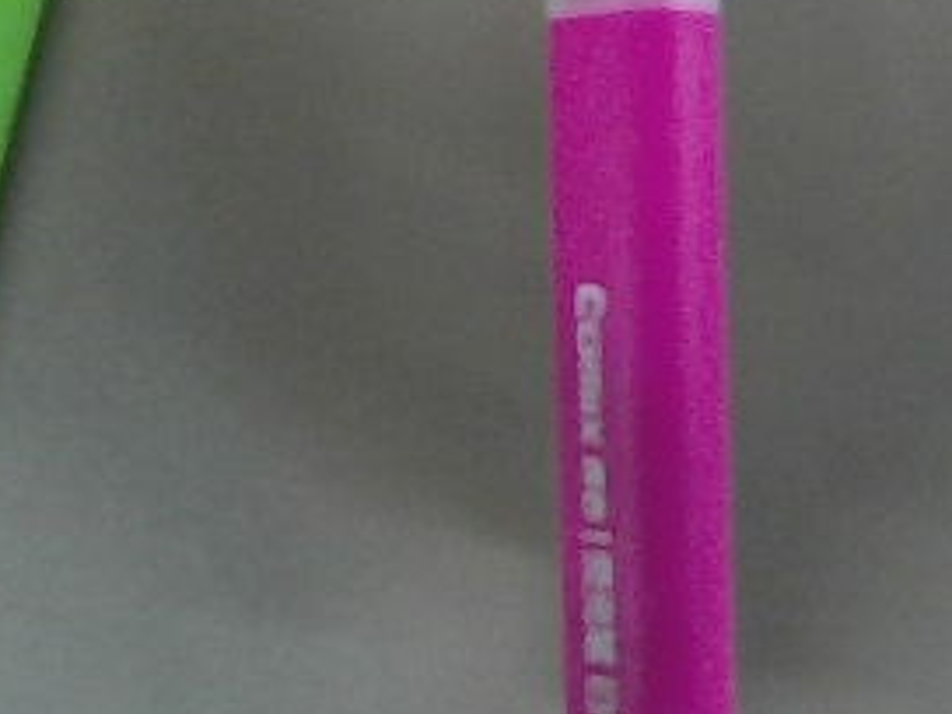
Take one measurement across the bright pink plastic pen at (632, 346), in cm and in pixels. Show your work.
Actual size ≈ 1.4 cm
Edges: (559, 348), (727, 344)
Size in pixels = sqrt((727 - 559)^2 + (348 - 344)^2) = 168 px
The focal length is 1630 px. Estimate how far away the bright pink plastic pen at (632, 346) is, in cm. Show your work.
Depth = focal length * actual size / size in pixels = 1630 * 1.4 / 168 = 13.6 cm
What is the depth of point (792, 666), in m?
0.188
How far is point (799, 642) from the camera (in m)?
0.188
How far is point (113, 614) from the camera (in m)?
0.175
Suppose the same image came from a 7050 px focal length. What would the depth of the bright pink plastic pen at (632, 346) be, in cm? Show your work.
Depth = focal length * actual size / size in pixels = 7050 * 1.4 / 168 = 58.8 cm
